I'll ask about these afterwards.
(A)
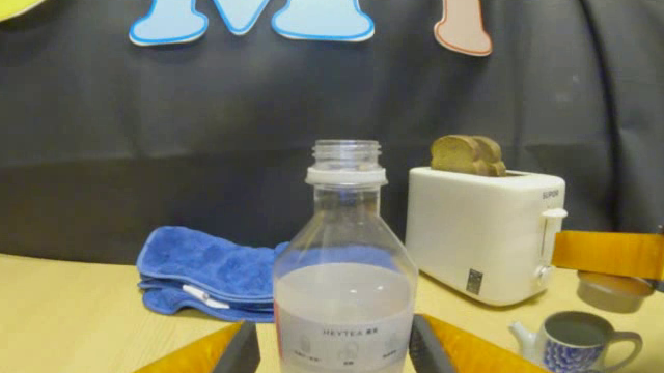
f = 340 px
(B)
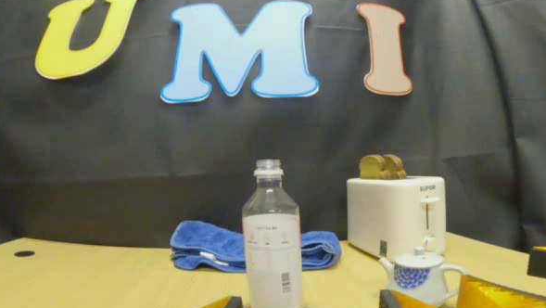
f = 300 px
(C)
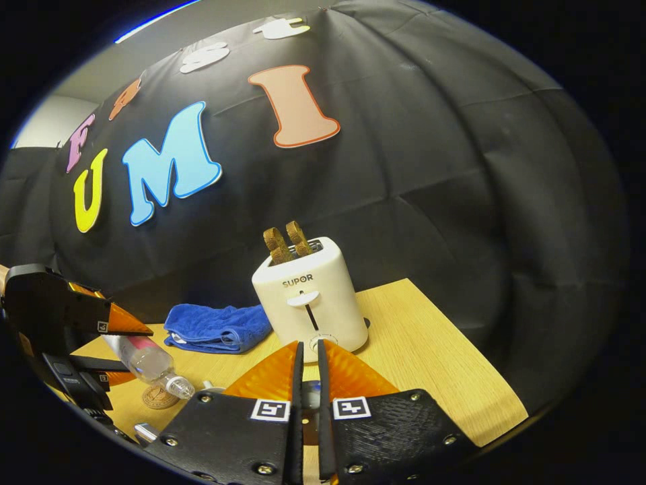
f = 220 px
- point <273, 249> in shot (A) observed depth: 482 mm
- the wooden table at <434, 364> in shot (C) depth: 187 mm
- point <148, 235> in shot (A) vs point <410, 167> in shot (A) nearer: Point <148, 235> in shot (A)
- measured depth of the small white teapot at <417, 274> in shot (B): 271 mm
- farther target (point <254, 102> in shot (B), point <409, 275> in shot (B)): Point <254, 102> in shot (B)
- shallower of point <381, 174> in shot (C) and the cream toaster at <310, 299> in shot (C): The cream toaster at <310, 299> in shot (C)
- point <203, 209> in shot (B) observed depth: 617 mm
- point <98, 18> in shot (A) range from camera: 364 mm
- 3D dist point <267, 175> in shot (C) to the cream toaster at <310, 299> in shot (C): 347 mm
